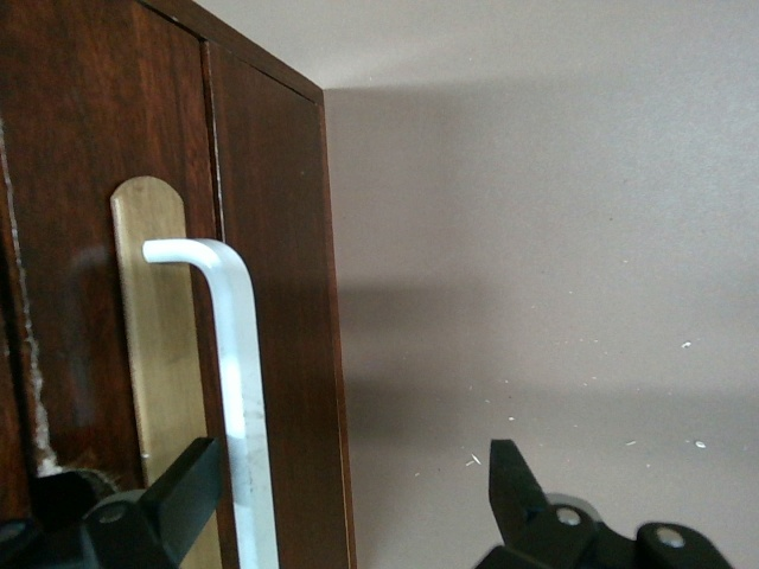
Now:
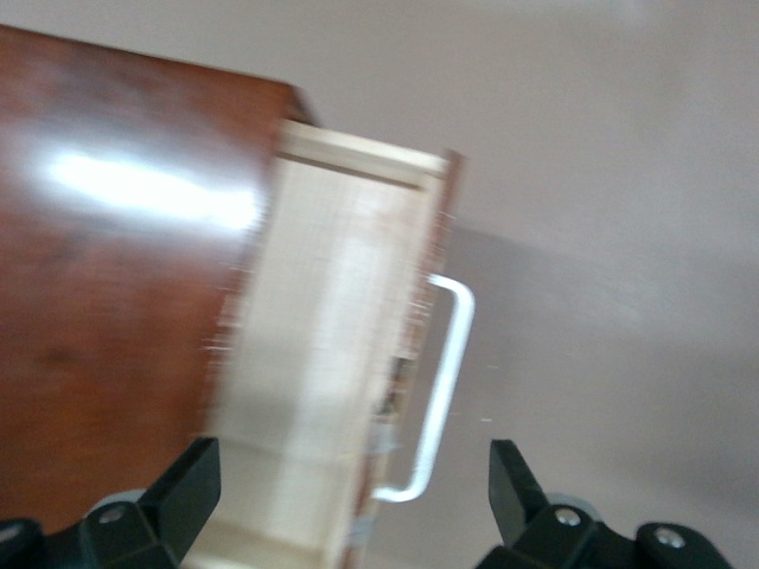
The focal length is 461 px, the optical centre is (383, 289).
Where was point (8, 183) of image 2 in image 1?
out of view
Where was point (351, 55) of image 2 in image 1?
out of view
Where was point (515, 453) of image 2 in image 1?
on the gripper
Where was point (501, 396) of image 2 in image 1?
[733, 396]
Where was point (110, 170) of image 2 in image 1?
out of view
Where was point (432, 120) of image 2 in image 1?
out of view
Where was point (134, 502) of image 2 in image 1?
on the gripper
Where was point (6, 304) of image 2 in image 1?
out of view
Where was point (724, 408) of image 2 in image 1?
out of view
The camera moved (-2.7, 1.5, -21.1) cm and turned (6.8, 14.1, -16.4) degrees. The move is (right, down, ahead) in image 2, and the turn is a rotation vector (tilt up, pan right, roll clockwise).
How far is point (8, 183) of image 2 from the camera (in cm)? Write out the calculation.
Match in image 1: out of view, so can't triangulate
Estimated depth ~ 29.6 cm
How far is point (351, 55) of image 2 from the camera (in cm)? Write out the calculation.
Match in image 1: out of view, so can't triangulate
Estimated depth ~ 50.2 cm
